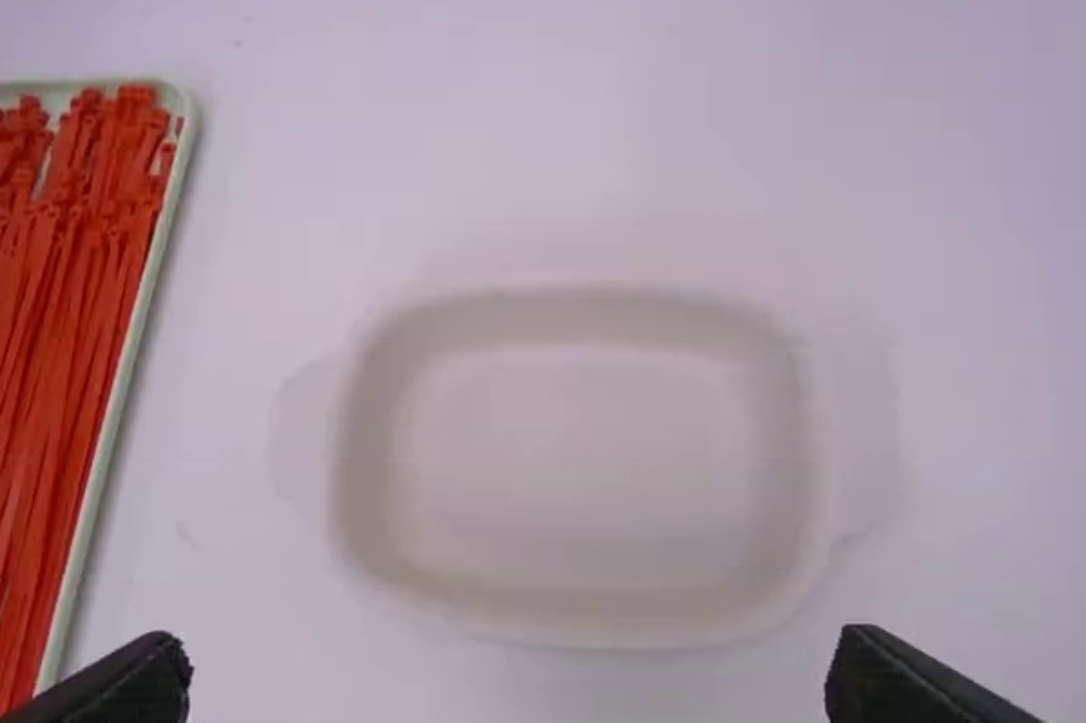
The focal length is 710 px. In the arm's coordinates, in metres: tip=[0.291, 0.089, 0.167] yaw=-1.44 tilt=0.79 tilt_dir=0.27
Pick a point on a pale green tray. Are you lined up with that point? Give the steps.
Pale green tray: pixel (106, 453)
Where the gripper would land if lowered straight down: (582, 655)
Gap right in the image ≈ -0.220 m
Gap up in the image ≈ 0.090 m
Image right, in the arm's axes = (cos(yaw), sin(yaw)) = (cos(-1.44), sin(-1.44)) = (0.130, -0.991)
Image up, in the arm's axes = (-sin(yaw), cos(yaw)) = (0.991, 0.130)
Move = gap right × image right + gap up × image up = -0.220 × (0.130, -0.991) + 0.090 × (0.991, 0.130) = (0.061, 0.230) m
Target = tip + move = (0.291, 0.089) + (0.061, 0.230) = (0.352, 0.319) m
Distance to move = √(0.061² + 0.230²) = 0.238 m
Lined up (within 0.02 m)? 0.238 ≥ 0.02, so no
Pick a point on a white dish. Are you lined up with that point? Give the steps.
White dish: pixel (579, 464)
Where the gripper would land if lowered straight down: (582, 655)
Gap right in the image ≈ 0.001 m
Gap up in the image ≈ 0.079 m
Image right, in the arm's axes = (cos(yaw), sin(yaw)) = (cos(-1.44), sin(-1.44)) = (0.130, -0.991)
Image up, in the arm's axes = (-sin(yaw), cos(yaw)) = (0.991, 0.130)
Move = gap right × image right + gap up × image up = 0.001 × (0.130, -0.991) + 0.079 × (0.991, 0.130) = (0.078, 0.009) m
Target = tip + move = (0.291, 0.089) + (0.078, 0.009) = (0.369, 0.098) m
Distance to move = √(0.078² + 0.009²) = 0.079 m
Lined up (within 0.02 m)? 0.079 ≥ 0.02, so no
